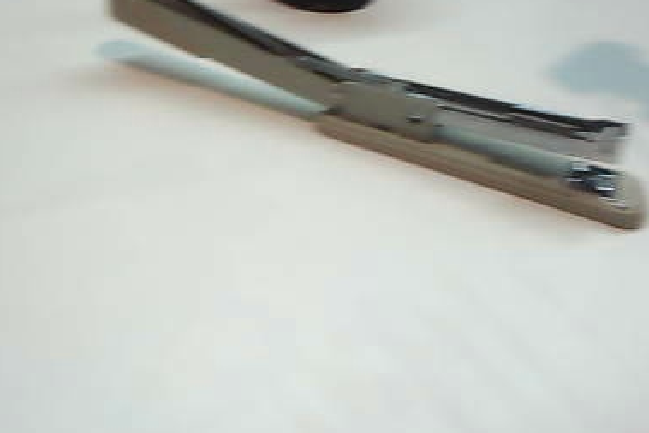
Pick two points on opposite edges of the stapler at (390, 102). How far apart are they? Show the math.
True span ≈ 28.6 cm
Opposite edges: (113, 16), (636, 180)
Span in pixels = sqrt((636 - 113)^2 + (180 - 16)^2) = 548 px
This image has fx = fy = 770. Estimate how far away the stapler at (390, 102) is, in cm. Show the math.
Depth = focal length * true span / span in pixels = 770 * 28.6 / 548 = 40.2 cm
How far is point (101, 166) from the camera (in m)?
0.369
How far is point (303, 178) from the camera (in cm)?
37.3
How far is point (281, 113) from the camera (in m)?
0.420
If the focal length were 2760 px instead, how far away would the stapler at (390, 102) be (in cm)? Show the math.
Depth = focal length * true span / span in pixels = 2760 * 28.6 / 548 = 144.0 cm
